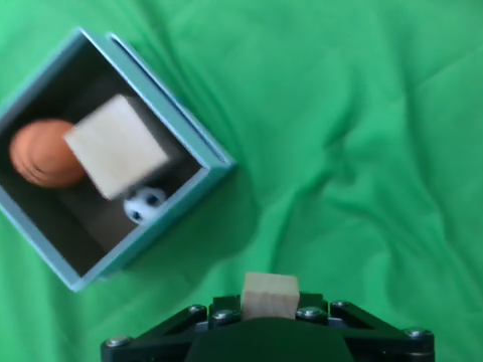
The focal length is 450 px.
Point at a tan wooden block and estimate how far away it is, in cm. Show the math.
Position in the image: (271, 290)
Edge pixels: (242, 296), (299, 296)
Apparent size = 299 - 242 = 57 px
True size ≈ 1.8 cm
Distance = focal length · true size / apparent size = 450 · 1.8 / 57 = 14.2 cm
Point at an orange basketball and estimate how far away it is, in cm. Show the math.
Position in the image: (43, 159)
Edge pixels: (36, 121), (53, 187)
Apparent size = √((53 - 36)² + (187 - 121)²) = 68 px
True size ≈ 5.5 cm
Distance = focal length · true size / apparent size = 450 · 5.5 / 68 = 36.4 cm
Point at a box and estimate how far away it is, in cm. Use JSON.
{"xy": [82, 232], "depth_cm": 41.3}
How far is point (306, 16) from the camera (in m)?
0.384
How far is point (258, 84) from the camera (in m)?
0.394
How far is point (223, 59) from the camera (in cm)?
39.7
